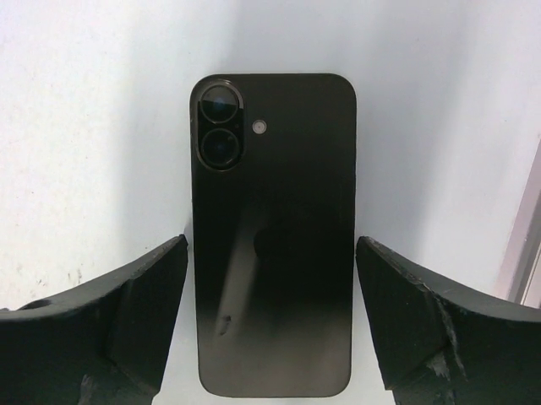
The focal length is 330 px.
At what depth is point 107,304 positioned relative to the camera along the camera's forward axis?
7.8 cm

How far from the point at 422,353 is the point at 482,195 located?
9.9 cm

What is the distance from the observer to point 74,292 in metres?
0.085

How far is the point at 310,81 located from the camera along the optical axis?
0.463ft

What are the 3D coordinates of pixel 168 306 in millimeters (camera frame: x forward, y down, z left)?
(120, 37, 39)

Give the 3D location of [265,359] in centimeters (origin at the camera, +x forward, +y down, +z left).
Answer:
(15.5, 7.3, 0.4)

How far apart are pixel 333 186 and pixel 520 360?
99mm

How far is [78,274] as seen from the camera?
6.10 inches

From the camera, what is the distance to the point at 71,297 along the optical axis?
81mm

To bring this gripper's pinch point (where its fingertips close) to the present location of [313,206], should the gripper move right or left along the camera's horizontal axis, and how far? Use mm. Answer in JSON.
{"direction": "right", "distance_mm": 18}

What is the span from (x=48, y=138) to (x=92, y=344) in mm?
116

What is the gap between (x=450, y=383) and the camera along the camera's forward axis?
7.1cm

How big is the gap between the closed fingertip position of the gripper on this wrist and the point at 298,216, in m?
0.017

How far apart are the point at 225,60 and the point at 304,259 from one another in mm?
95

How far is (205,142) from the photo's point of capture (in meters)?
0.143

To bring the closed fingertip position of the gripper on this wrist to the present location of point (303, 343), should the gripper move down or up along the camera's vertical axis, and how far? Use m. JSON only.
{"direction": "down", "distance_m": 0.048}

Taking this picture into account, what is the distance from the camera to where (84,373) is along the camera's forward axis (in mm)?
69

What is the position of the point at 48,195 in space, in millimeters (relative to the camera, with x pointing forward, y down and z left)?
(151, -4, 104)

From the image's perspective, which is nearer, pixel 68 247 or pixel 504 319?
pixel 504 319

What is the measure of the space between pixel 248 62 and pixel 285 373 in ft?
0.473

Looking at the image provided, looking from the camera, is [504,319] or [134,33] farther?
[134,33]

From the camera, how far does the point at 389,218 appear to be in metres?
0.152

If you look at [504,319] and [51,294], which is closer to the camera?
[504,319]

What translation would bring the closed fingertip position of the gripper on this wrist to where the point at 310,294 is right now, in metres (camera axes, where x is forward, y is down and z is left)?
(0.002, 0.024, -0.018)

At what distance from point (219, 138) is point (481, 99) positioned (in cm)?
11.8
